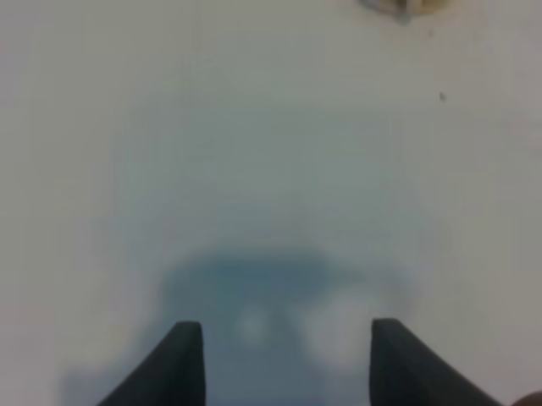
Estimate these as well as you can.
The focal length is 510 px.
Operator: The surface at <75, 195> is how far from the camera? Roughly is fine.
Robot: I'd estimate 39 centimetres.
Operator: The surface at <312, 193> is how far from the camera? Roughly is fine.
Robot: I'd estimate 38 centimetres.
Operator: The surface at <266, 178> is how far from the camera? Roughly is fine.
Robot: I'd estimate 39 centimetres.
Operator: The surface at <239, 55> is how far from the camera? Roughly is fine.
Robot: I'd estimate 44 centimetres.
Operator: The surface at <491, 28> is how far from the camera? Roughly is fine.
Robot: I'd estimate 44 centimetres.
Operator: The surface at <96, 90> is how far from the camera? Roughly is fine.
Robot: I'd estimate 43 centimetres.
